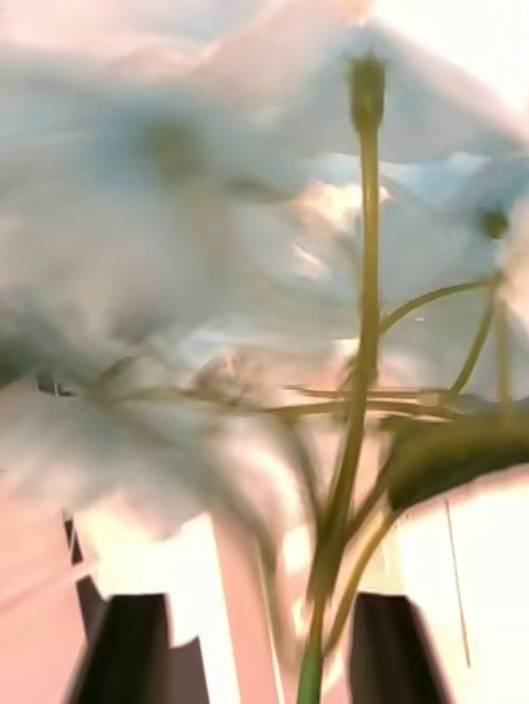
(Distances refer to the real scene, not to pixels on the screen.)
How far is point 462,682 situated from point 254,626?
0.11 m

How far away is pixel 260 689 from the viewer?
22.2 cm

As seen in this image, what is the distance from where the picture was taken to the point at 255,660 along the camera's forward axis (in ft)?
0.72

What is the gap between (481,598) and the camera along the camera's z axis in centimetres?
26.4

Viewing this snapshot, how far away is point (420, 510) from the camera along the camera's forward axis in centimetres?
27.4

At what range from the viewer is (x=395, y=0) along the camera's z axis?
23.6 cm

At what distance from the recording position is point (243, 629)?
0.22 metres

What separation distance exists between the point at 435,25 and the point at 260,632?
24.0 centimetres

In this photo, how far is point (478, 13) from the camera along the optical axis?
22.6cm

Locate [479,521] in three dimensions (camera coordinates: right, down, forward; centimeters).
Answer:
(8.9, 7.0, 25.9)

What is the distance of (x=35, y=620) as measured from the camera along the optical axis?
5.487ft

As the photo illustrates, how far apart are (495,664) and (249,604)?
119mm

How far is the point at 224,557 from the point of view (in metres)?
0.21

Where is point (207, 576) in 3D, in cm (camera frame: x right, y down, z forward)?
(-1.9, 7.6, 21.5)

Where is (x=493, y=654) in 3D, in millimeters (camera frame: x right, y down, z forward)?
(96, 126, 265)
